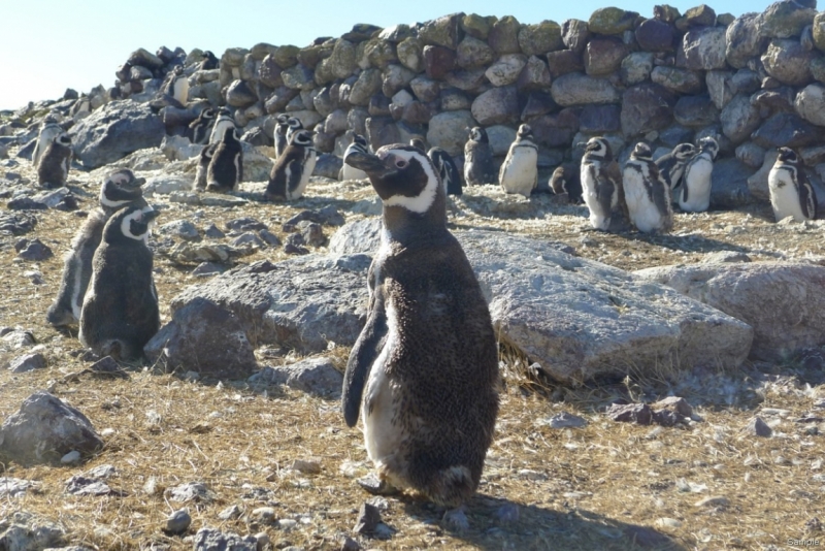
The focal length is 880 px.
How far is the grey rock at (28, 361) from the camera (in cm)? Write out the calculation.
Opposite edges: (9, 368), (47, 360)
Physical size ≈ 24.3 cm
Apparent size = √((47 − 9)² + (368 − 360)²) = 39 px
Depth = focal length × physical size ÷ apparent size = 880 × 24.3 ÷ 39 = 548.3 cm
